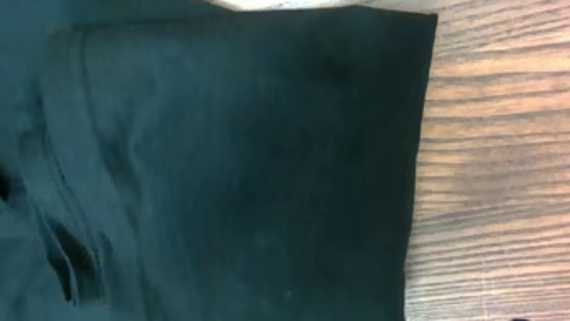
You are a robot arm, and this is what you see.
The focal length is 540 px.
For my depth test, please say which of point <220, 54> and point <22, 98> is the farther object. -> Point <22, 98>.
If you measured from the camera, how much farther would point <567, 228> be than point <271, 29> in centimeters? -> About 4.2 cm.
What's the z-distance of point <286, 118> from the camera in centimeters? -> About 20.9 cm.
